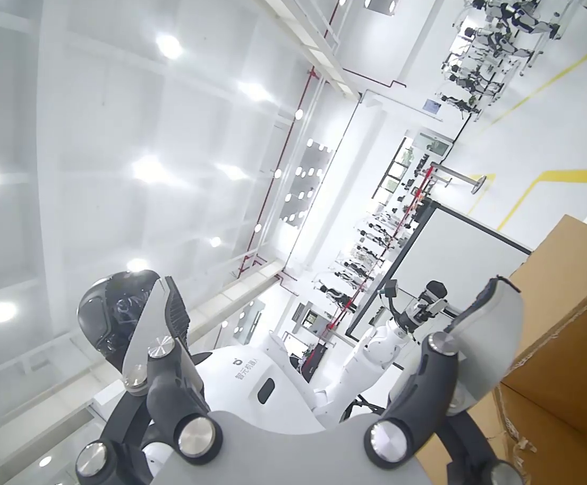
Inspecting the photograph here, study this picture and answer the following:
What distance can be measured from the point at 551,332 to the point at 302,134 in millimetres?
5436

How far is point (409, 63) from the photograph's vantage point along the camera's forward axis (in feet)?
14.20

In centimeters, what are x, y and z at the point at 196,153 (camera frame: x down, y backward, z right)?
(-123.5, -358.4, -129.5)

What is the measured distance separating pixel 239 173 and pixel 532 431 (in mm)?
4509

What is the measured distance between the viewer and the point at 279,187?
5.50 meters

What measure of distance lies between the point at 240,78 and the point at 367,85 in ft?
8.45

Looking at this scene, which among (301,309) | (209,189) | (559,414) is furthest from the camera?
(301,309)

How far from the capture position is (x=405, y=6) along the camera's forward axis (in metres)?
4.02

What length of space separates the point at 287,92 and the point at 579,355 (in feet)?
16.39

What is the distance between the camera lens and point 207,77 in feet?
10.42

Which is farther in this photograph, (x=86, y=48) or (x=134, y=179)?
(x=134, y=179)

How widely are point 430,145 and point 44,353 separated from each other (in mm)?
6653

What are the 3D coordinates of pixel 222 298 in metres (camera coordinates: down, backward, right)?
(1.093, -5.320, -1.342)

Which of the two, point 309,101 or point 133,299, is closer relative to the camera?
point 133,299

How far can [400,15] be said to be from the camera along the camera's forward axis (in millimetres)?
4104

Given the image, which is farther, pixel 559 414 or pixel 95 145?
pixel 95 145

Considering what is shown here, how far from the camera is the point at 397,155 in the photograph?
4.90 metres

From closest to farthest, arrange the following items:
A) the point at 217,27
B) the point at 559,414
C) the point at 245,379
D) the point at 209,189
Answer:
1. the point at 559,414
2. the point at 245,379
3. the point at 217,27
4. the point at 209,189

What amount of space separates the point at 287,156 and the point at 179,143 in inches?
95.45

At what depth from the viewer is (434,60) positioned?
13.646 ft

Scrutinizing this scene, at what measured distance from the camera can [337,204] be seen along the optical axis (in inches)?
227.18

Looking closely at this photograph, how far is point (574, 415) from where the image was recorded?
27.7cm

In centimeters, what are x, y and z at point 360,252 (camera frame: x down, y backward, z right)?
(18.0, -564.1, 156.3)
